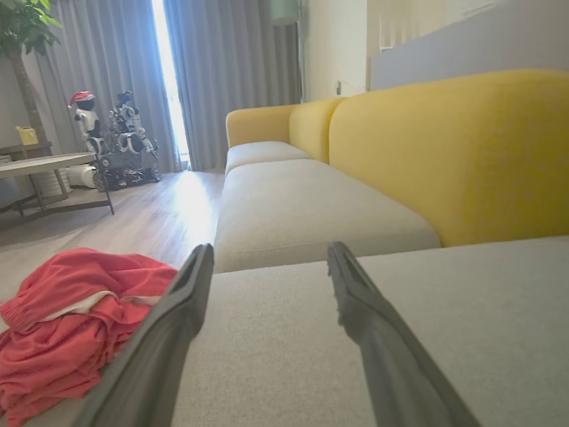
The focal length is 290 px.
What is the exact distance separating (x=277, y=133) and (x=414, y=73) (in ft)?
5.423

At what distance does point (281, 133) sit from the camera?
2883 mm

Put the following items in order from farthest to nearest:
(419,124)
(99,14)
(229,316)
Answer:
(99,14) → (419,124) → (229,316)

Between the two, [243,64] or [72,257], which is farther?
[243,64]

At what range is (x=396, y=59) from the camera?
5.042ft

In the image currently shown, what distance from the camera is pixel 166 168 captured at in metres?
3.668

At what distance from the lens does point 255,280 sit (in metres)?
0.456

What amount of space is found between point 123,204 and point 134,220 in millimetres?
573

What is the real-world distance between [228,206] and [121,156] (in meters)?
2.738

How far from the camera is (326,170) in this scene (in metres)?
1.335

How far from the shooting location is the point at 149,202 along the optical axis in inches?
93.63

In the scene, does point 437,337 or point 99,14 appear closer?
point 437,337

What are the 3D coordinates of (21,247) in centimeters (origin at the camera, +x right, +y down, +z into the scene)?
(-158.0, 19.9, 160.2)

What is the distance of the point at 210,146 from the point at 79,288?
3.624 m

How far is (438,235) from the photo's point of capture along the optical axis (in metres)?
0.772

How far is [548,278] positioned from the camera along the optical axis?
401 millimetres

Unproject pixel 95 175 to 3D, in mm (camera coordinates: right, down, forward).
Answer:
(-1983, -405, 2925)
